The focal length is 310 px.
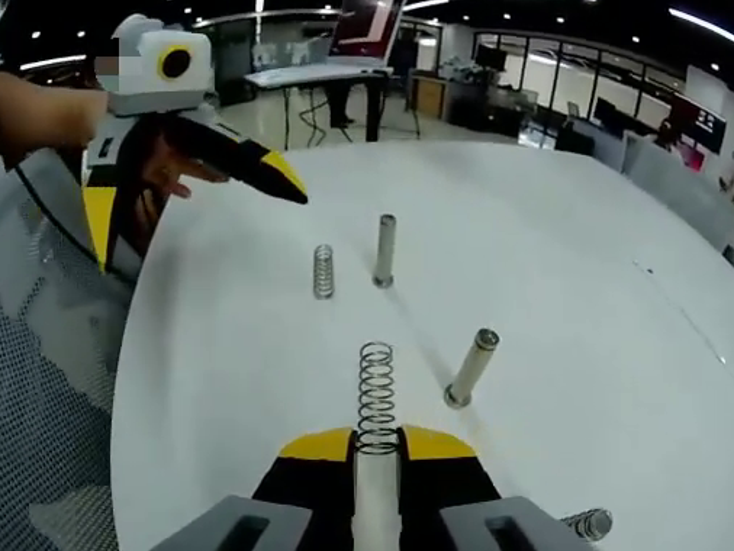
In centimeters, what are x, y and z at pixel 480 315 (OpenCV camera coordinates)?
(8.8, 3.0, 22.3)

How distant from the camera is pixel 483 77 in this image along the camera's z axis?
389.2cm

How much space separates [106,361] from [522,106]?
19.118ft

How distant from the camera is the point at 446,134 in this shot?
392.8cm

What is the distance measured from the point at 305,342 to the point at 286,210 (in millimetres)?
196

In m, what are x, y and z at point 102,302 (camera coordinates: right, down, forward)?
(-0.236, 0.019, 0.198)

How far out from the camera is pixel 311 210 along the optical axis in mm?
344

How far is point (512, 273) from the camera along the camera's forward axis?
26.8 centimetres

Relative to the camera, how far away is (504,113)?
4183 mm

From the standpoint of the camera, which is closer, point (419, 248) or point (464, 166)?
point (419, 248)

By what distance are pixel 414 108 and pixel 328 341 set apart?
544.3cm

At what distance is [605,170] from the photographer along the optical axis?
0.725m

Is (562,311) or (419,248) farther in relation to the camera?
(419,248)

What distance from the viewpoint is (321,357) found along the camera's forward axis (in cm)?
19.0

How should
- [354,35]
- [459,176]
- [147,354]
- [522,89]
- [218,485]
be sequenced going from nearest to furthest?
[218,485], [147,354], [459,176], [354,35], [522,89]

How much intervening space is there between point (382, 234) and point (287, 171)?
0.281 feet

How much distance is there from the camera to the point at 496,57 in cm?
344.5

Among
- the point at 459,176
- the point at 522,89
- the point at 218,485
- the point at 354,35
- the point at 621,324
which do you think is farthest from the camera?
the point at 522,89

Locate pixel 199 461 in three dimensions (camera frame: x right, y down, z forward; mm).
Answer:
(-92, 100, 126)

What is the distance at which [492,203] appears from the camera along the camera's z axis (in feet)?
1.269

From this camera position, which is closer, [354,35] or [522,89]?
[354,35]

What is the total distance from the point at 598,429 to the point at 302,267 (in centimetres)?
26.5

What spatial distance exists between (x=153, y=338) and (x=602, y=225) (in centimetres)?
59.4
